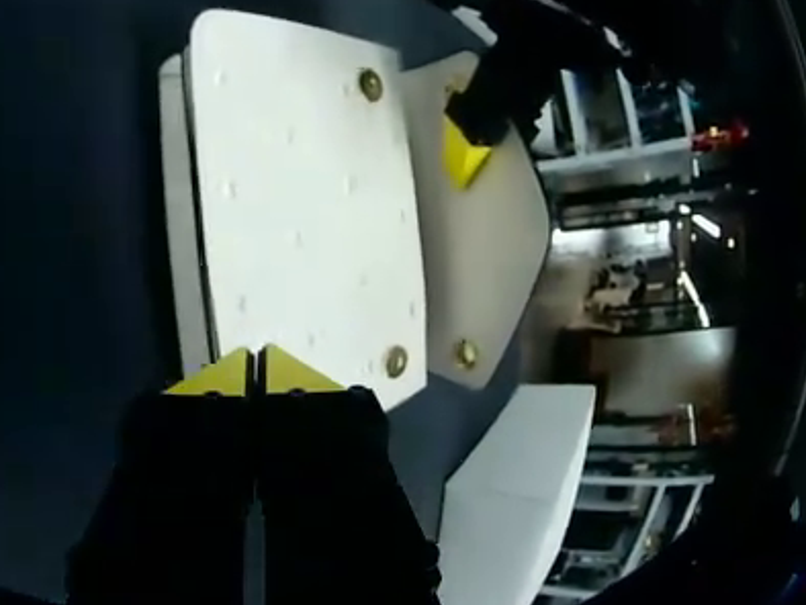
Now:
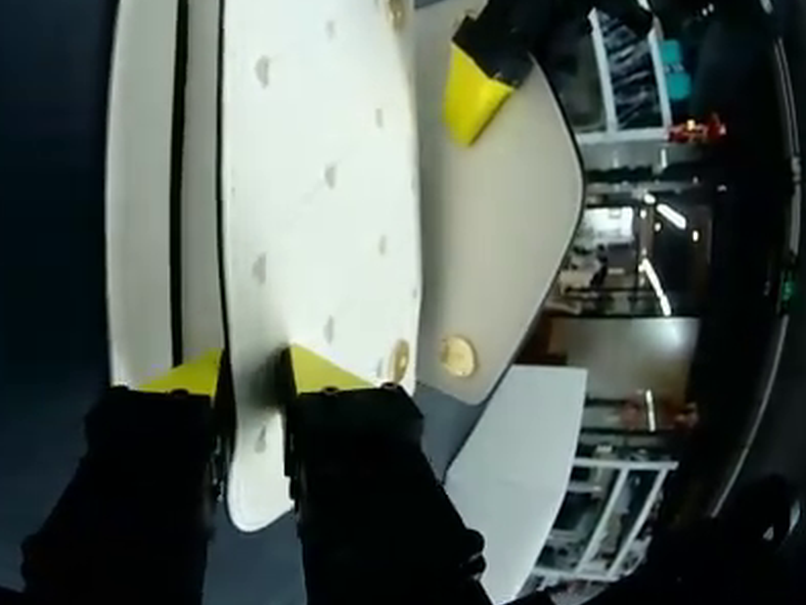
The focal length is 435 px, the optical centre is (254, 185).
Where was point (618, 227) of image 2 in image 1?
[656, 241]
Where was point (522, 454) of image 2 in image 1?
[523, 469]
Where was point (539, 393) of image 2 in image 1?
[541, 410]
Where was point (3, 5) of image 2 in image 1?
[40, 118]
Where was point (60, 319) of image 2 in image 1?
[87, 328]
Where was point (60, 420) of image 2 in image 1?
[84, 398]
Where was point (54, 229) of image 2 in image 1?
[83, 268]
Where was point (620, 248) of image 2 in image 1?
[659, 262]
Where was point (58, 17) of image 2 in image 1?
[79, 123]
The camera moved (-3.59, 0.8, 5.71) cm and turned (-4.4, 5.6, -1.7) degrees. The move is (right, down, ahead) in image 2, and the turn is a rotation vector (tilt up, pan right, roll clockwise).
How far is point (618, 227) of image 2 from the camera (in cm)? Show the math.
In image 1: (656, 241)
Lens distortion: too large to triangulate
Depth: about 269.4 cm
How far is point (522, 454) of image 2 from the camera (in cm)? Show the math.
In image 1: (523, 469)
Lens distortion: too large to triangulate
Depth: about 35.9 cm
